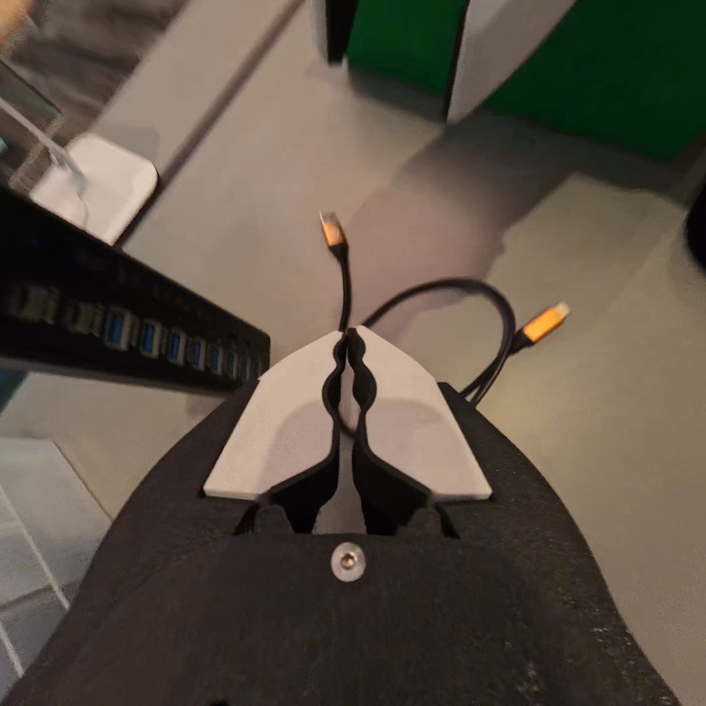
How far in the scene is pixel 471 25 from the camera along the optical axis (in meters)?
0.063

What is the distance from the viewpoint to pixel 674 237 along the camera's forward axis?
0.169 meters

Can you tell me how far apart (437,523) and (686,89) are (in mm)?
234

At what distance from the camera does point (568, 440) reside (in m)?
0.159

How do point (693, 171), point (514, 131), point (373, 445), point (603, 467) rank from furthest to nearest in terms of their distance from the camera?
point (514, 131), point (693, 171), point (603, 467), point (373, 445)

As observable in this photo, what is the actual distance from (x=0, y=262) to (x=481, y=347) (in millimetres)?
203

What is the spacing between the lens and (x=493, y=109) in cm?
21.8

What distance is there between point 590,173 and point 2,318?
289 millimetres

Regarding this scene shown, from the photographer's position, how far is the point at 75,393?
0.258m

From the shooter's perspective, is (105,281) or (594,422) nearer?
(105,281)

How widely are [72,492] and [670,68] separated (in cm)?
43.5

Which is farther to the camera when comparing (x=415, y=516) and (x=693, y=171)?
(x=693, y=171)

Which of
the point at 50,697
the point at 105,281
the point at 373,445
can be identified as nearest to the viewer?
the point at 50,697

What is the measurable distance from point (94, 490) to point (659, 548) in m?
0.353

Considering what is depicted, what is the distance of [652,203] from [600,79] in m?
0.075

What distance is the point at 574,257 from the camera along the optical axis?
18.0cm

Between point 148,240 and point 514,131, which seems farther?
point 148,240

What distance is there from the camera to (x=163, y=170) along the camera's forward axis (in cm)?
30.1

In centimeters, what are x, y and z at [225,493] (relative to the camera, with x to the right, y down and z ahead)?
(-2.7, 3.0, 6.3)

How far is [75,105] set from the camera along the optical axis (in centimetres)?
181.8

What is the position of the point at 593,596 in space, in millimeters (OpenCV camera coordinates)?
(40, 40, 49)

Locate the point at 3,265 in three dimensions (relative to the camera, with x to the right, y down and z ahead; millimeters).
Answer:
(-97, -24, 82)

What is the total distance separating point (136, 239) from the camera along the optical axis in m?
0.286
